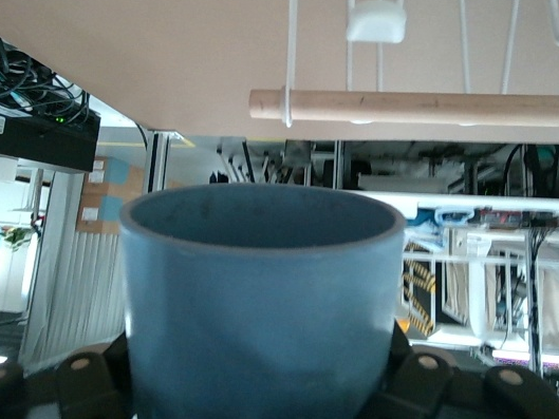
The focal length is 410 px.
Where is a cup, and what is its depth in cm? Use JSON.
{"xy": [261, 308], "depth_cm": 7.7}
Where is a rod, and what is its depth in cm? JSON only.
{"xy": [440, 108], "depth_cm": 17.9}
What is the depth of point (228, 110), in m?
0.733
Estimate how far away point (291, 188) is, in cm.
13.7
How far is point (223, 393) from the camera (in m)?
0.080
